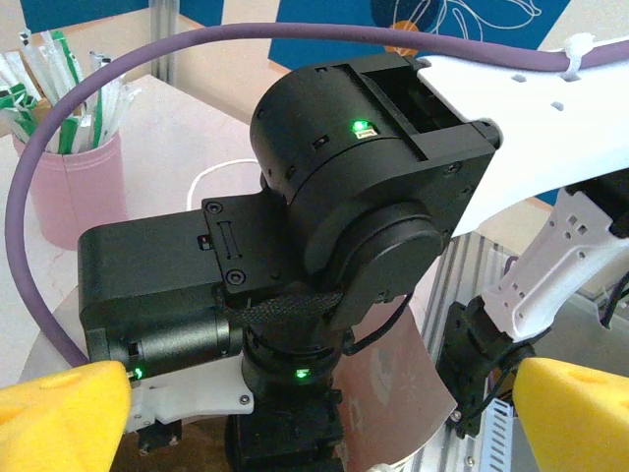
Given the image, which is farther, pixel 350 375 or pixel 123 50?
pixel 123 50

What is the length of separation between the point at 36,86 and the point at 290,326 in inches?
16.48

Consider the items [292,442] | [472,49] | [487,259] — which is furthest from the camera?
[487,259]

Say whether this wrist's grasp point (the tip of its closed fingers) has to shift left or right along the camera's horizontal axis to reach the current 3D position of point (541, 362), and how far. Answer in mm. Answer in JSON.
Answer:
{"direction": "right", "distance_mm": 49}

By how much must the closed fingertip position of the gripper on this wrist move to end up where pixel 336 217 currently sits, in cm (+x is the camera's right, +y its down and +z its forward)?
(0.5, -4.0, 2.6)

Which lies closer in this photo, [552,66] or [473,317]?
[552,66]

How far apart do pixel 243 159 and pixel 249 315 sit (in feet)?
1.988

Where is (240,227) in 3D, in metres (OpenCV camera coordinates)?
(-0.032, -0.003, 0.165)

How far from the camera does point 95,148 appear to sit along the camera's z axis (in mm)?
412

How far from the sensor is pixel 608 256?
1.033 ft

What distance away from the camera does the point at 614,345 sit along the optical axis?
0.671m

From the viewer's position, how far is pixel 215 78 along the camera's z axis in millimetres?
825

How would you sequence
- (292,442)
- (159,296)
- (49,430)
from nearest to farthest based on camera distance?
(49,430) → (159,296) → (292,442)

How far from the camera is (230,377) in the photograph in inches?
9.33

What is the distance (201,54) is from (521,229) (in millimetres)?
737

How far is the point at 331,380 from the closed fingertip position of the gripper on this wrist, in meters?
0.157

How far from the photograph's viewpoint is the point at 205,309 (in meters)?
0.158

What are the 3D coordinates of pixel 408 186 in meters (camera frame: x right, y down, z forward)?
(0.029, -0.015, 0.121)

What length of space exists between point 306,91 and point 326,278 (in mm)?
69

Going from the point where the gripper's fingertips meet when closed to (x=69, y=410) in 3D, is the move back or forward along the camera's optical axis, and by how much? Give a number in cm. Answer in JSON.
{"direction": "back", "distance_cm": 2.0}

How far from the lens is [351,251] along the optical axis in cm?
12.4

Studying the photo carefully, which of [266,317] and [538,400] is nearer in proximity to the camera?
[538,400]

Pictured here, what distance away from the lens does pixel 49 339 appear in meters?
0.180

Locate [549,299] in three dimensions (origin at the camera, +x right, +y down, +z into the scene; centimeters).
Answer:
(23.1, 6.3, 37.7)

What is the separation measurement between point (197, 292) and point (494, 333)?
0.402m

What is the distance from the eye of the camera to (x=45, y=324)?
177 mm

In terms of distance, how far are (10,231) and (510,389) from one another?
0.596 m
